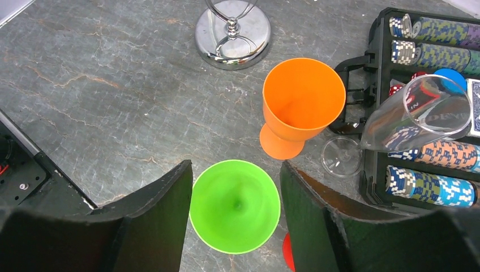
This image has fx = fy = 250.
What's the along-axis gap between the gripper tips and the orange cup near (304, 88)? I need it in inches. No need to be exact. 6 inches along the approach axis.
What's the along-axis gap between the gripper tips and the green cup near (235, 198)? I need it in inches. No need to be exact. 2 inches along the approach axis.
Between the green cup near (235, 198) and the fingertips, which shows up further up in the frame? In the frame, the fingertips appear further up.
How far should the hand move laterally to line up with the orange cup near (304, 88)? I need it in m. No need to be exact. Should be 0.08 meters to the right.
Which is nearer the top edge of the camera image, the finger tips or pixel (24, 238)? The finger tips are closer to the top edge than pixel (24, 238).
